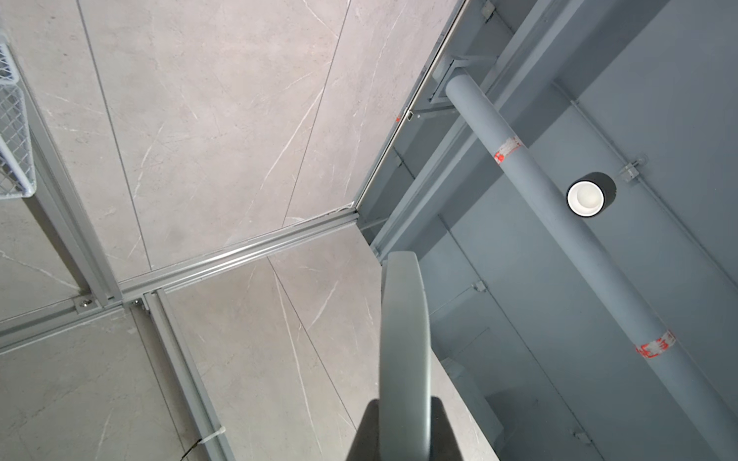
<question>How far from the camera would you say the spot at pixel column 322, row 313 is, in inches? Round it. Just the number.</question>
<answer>30</answer>
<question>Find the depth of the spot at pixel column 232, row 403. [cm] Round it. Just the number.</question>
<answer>62</answer>
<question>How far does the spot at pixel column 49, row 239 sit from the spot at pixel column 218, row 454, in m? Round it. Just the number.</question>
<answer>0.38</answer>
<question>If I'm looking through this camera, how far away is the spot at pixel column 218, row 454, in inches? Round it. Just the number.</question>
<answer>22</answer>
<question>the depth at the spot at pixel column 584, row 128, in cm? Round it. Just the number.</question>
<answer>211</answer>
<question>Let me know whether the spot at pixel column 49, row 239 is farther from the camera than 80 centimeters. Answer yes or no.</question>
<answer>no</answer>
